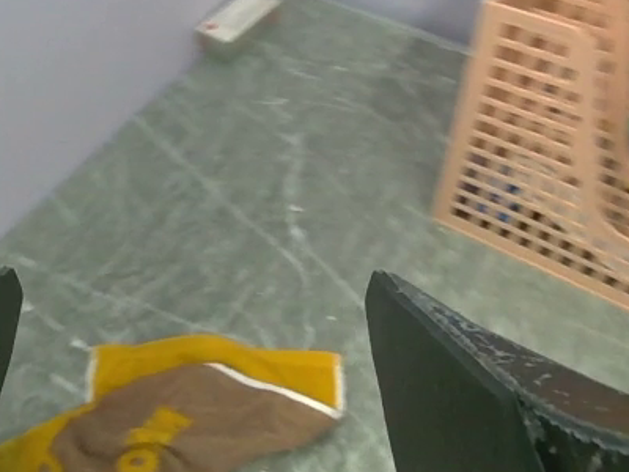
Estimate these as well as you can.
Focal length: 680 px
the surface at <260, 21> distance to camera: 921 millimetres.
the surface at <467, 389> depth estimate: 97 millimetres.
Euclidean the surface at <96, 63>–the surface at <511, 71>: 448 millimetres.
